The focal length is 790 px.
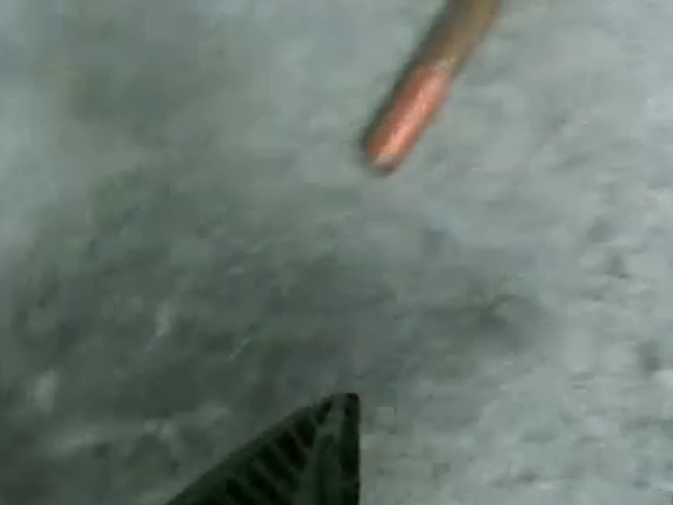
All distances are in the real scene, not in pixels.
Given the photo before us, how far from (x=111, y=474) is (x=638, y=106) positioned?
14.7 centimetres

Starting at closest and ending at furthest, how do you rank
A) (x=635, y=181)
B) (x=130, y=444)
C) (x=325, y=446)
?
(x=325, y=446)
(x=130, y=444)
(x=635, y=181)

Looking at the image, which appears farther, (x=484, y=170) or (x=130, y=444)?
(x=484, y=170)

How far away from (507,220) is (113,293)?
0.088 m

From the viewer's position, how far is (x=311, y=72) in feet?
0.636

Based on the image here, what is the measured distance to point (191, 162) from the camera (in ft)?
0.604

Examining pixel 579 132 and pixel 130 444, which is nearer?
pixel 130 444

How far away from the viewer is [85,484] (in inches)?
6.24

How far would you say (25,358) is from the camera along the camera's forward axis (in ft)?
0.548

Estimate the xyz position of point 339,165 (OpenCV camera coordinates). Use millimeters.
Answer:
(1, -20, 185)

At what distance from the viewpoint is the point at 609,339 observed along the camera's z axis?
17.1 cm

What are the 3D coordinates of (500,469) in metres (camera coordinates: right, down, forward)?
(0.034, 0.045, 0.161)

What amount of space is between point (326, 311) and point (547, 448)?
0.055 meters

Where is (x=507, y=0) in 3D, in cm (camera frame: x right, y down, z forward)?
(4.4, -6.5, 20.3)

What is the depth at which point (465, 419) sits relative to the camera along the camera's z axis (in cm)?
16.4

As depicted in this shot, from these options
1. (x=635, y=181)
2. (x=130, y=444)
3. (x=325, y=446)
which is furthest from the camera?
(x=635, y=181)

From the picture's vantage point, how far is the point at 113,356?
0.550 ft

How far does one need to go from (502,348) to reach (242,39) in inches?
3.83

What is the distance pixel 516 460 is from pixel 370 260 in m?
0.053

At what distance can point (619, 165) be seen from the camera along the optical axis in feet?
0.613

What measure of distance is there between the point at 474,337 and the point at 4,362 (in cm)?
9.6

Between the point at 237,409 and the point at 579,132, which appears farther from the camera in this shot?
the point at 579,132

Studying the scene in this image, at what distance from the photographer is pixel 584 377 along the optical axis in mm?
168
